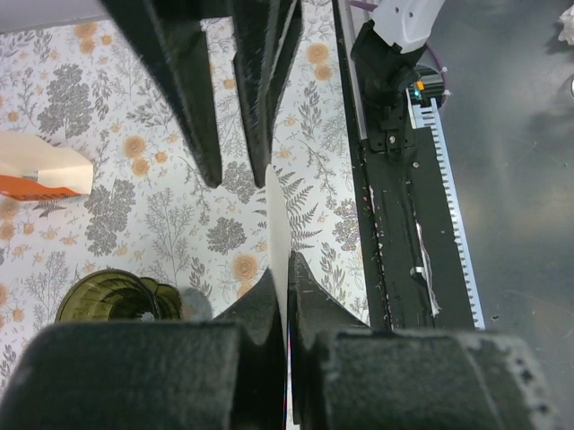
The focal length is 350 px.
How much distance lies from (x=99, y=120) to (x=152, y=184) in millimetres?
165

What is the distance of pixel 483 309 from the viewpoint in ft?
1.607

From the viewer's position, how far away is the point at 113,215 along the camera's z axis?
0.575 meters

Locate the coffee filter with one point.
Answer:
[276, 215]

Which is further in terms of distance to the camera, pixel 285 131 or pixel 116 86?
pixel 116 86

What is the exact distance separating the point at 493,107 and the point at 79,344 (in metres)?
0.652

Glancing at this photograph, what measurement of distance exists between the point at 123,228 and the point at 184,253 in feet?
0.371

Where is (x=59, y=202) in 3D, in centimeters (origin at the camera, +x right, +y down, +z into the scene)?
(-39.4, -2.4, 58.9)

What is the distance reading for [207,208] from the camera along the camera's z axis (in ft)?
1.849

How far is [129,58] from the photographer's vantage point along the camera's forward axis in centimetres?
64.2

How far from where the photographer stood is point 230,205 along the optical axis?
1.840 feet

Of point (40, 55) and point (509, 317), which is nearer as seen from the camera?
point (509, 317)

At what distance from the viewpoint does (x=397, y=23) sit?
1.330 ft

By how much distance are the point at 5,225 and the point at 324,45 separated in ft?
2.055

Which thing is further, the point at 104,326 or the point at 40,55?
the point at 40,55

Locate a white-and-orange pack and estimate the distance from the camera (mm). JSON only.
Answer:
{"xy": [45, 170], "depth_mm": 597}

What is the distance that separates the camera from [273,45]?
11.9 cm

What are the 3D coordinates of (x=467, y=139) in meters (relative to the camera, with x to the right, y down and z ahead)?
(0.275, -0.121, 0.548)

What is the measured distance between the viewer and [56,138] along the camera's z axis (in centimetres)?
61.8
